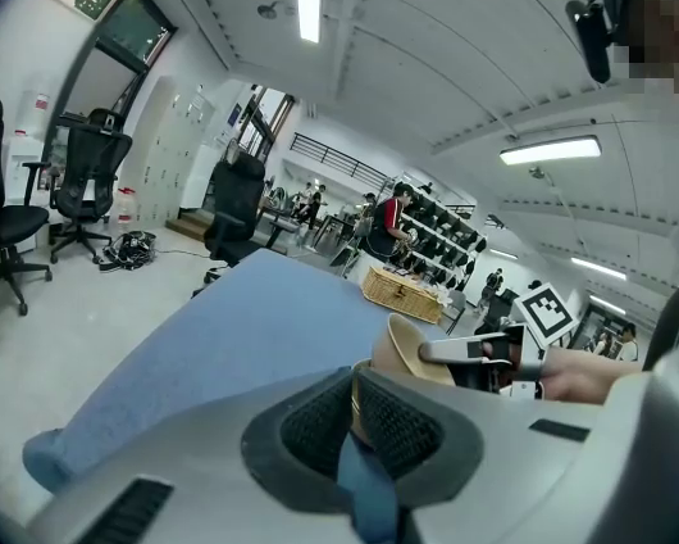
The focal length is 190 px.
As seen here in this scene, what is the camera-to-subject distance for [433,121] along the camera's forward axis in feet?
7.354

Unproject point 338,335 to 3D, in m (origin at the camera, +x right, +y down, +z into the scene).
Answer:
(-0.002, 0.128, 0.380)

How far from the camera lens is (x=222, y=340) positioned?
24.1cm

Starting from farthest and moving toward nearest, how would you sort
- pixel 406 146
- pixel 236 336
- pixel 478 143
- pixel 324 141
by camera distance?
pixel 324 141
pixel 406 146
pixel 478 143
pixel 236 336

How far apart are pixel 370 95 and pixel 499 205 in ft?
10.679

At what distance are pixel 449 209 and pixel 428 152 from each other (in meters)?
1.262

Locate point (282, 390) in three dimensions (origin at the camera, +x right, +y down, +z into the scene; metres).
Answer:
(-0.026, 0.054, 0.079)

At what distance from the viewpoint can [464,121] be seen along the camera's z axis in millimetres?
1890

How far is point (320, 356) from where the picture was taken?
0.301 metres

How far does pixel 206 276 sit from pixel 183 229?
4.746 feet

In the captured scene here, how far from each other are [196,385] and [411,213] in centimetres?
306.2

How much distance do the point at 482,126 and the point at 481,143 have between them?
31.4 centimetres

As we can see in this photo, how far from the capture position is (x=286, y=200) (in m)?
3.360

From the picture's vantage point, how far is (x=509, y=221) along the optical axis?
10.765 feet

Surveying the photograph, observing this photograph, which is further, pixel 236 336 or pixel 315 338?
pixel 315 338

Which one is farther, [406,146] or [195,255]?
[406,146]

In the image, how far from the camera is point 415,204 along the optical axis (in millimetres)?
2676

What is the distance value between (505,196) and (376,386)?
458.1 centimetres

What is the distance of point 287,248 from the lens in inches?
137.12

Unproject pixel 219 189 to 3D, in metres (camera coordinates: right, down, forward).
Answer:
(-0.894, -0.609, 1.257)

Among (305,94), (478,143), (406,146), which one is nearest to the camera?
(478,143)

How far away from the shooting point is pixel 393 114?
8.365ft

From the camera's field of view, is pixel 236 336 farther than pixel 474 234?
No
